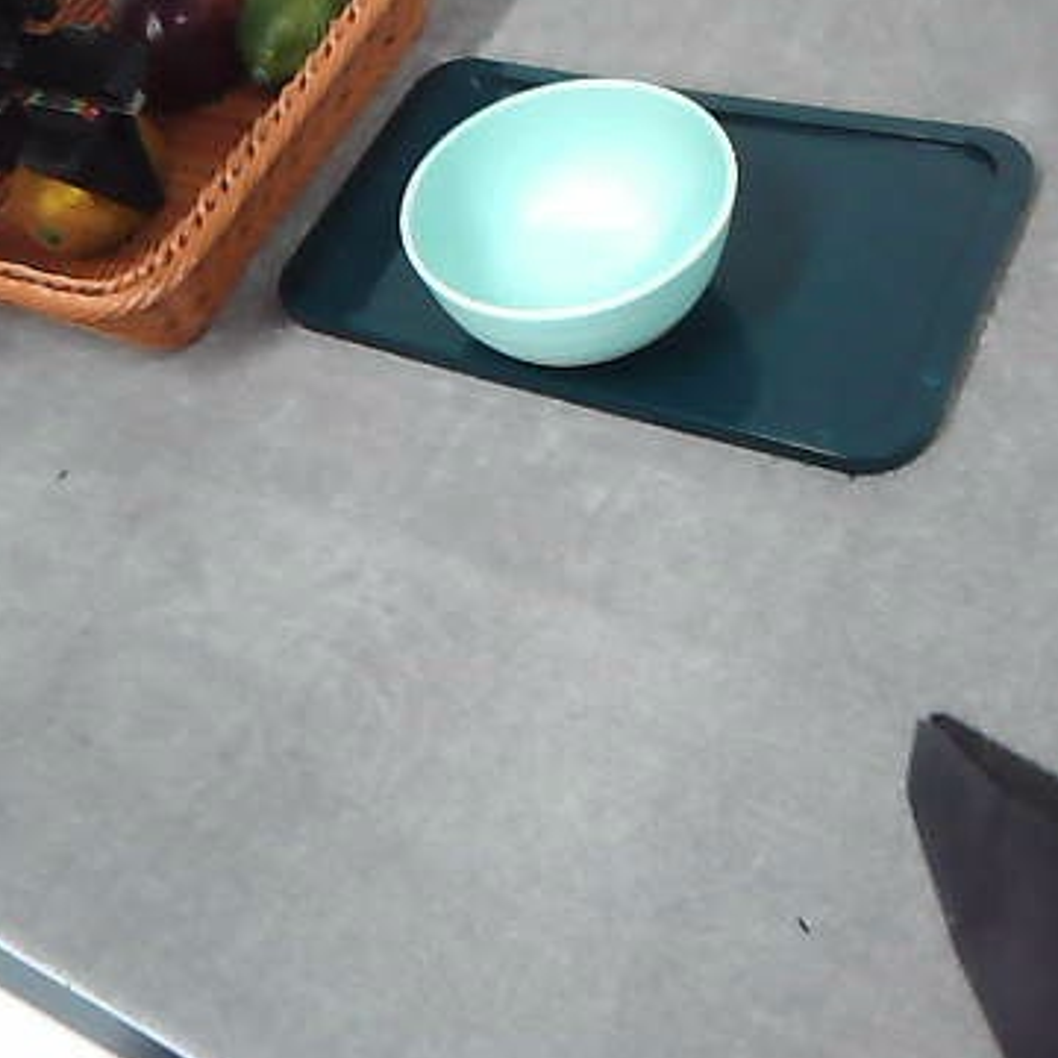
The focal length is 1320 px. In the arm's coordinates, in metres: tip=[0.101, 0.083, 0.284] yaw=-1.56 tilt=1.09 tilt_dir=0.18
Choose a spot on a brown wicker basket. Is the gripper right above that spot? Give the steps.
Brown wicker basket: at (230, 183)
Going straight down, the gripper lands: below the image
Gap right in the image ≈ -0.137 m
Gap up in the image ≈ 0.352 m
Image right, in the arm's axes = (cos(yaw), sin(yaw)) = (cos(-1.56), sin(-1.56)) = (0.011, -1.000)
Image up, in the arm's axes = (-sin(yaw), cos(yaw)) = (1.000, 0.011)
Move = gap right · image right + gap up · image up = -0.137 · (0.011, -1.000) + 0.352 · (1.000, 0.011) = (0.350, 0.141) m
New position = tip + move = (0.101, 0.083) + (0.350, 0.141) = (0.451, 0.224) m
Length of the move = √(0.350² + 0.141²) = 0.377 m
Lined up (within 0.02 m)? 0.377 ≥ 0.02, so no
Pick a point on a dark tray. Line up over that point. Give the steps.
Dark tray: at (868, 304)
Going straight down, the gripper lands: below the image
Gap right in the image ≈ 0.088 m
Gap up in the image ≈ 0.292 m
Image right, in the arm's axes = (cos(yaw), sin(yaw)) = (cos(-1.56), sin(-1.56)) = (0.011, -1.000)
Image up, in the arm's axes = (-sin(yaw), cos(yaw)) = (1.000, 0.011)
Move = gap right · image right + gap up · image up = 0.088 · (0.011, -1.000) + 0.292 · (1.000, 0.011) = (0.293, -0.085) m
New position = tip + move = (0.101, 0.083) + (0.293, -0.085) = (0.394, -0.002) m
Length of the move = √(0.293² + (-0.085)²) = 0.305 m
Lined up to begin with (within 0.02 m)? 0.305 ≥ 0.02, so no
